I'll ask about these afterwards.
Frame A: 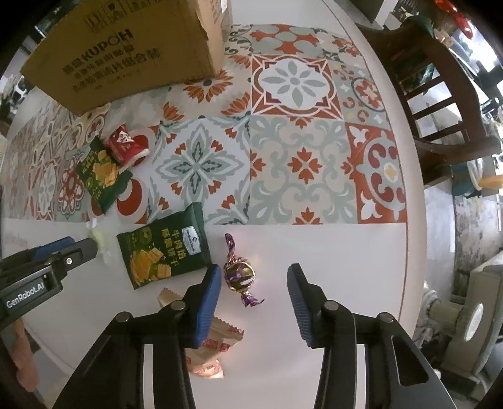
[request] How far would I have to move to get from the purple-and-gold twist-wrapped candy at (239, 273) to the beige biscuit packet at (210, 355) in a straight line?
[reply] roughly 65 mm
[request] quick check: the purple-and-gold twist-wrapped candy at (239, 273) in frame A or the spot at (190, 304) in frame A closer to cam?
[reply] the spot at (190, 304) in frame A
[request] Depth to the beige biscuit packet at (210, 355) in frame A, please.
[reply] roughly 106 mm
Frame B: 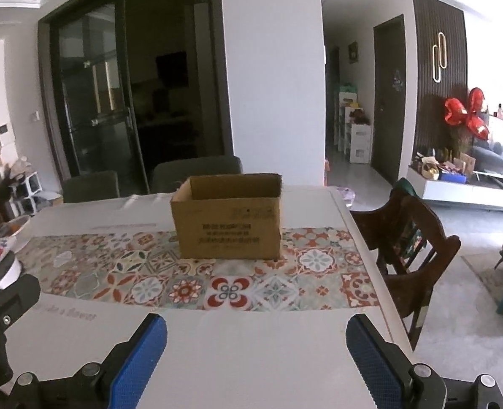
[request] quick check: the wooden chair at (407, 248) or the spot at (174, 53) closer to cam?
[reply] the wooden chair at (407, 248)
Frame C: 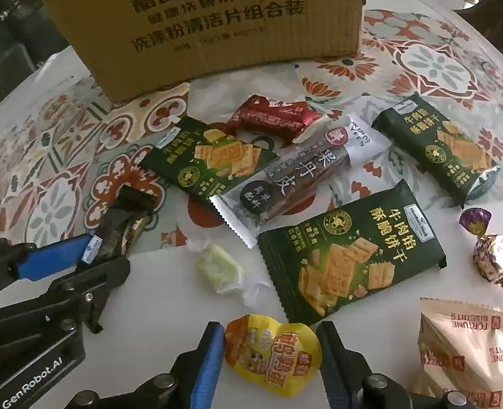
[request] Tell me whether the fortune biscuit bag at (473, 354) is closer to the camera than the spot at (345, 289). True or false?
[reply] true
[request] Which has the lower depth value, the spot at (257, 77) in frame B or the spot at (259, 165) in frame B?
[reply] the spot at (257, 77) in frame B
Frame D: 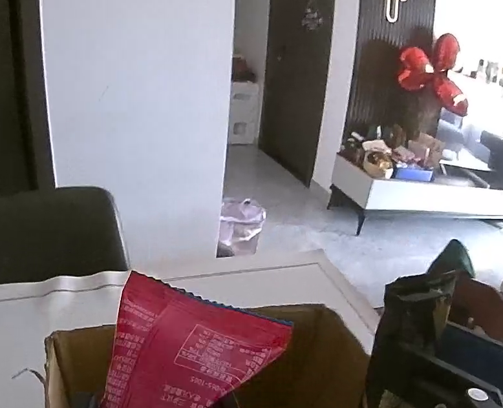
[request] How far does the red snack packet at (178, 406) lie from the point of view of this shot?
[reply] roughly 97 mm
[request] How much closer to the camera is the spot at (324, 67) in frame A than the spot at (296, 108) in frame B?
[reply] 1368 mm
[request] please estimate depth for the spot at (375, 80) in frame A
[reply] roughly 161 mm
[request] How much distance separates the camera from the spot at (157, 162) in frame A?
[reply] roughly 156 mm
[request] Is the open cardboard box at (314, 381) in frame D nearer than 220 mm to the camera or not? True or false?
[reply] false
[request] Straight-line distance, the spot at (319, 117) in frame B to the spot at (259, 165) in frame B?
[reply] roughly 504 mm
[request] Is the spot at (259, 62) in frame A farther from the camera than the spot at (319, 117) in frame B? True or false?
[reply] false
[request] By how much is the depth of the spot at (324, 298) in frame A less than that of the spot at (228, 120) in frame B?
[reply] 1510 mm
